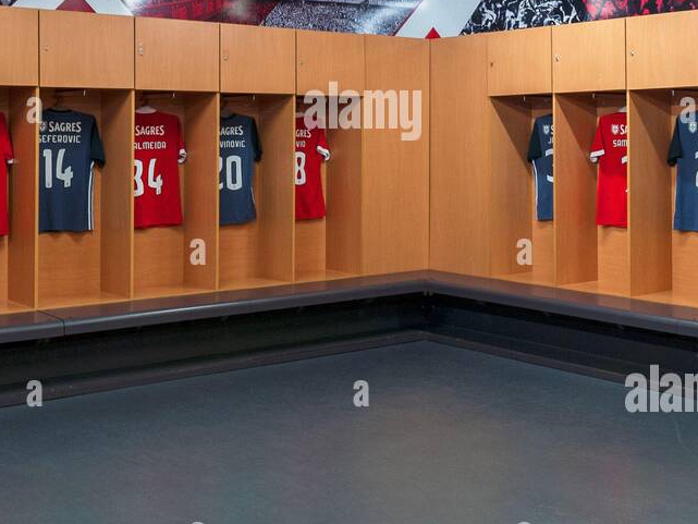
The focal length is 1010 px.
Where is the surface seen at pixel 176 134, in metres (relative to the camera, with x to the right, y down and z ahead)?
(-1.19, -0.88, 6.91)

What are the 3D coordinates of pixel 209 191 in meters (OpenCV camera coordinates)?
(-0.95, -0.48, 6.85)

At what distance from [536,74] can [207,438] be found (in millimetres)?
3740

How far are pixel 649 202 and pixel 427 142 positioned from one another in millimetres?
1961

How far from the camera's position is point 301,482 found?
164 inches

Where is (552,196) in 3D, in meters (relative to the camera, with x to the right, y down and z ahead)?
(1.50, -0.49, 7.41)

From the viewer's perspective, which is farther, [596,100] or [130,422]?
[596,100]

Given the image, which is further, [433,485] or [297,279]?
[297,279]

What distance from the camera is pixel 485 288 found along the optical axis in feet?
22.5

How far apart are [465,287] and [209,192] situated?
1865 millimetres

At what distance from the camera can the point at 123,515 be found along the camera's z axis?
12.5 feet

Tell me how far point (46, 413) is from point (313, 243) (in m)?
2.96

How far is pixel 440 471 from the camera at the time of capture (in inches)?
170

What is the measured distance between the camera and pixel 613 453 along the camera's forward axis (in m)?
4.58

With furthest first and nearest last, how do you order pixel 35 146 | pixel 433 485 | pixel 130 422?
pixel 35 146 > pixel 130 422 > pixel 433 485

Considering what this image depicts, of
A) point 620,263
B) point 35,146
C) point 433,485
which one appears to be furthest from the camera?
point 620,263

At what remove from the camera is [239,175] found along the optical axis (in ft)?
23.8

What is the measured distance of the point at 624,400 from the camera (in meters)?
5.58

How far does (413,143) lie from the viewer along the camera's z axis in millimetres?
7889

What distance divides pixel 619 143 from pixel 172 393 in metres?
3.47

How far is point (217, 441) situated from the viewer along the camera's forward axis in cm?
479

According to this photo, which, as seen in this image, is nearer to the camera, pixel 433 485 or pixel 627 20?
pixel 433 485

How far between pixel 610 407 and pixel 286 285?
2462 mm
